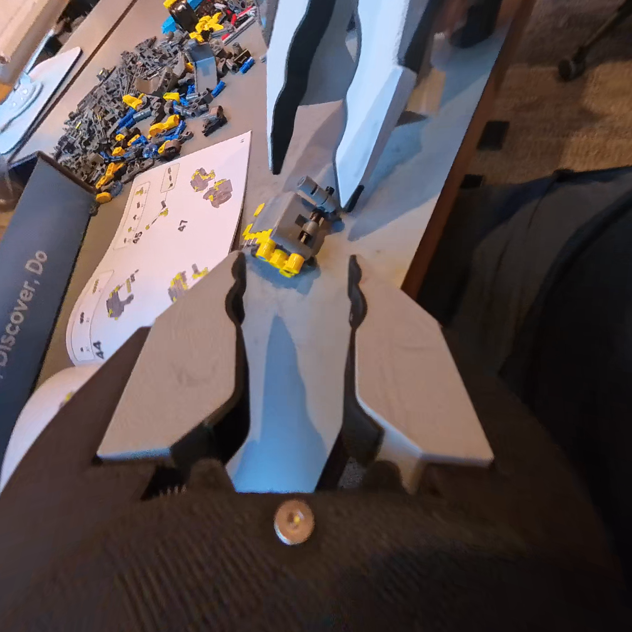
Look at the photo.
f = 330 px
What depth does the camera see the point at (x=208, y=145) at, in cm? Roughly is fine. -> 27cm.
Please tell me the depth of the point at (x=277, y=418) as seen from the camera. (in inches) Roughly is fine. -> 7in.
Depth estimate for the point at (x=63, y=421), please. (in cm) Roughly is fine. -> 7cm.
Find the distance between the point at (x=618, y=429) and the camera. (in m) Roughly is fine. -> 0.12m.
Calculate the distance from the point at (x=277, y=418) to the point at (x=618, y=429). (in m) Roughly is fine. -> 0.13m.
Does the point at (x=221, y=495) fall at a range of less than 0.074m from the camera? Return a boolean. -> True
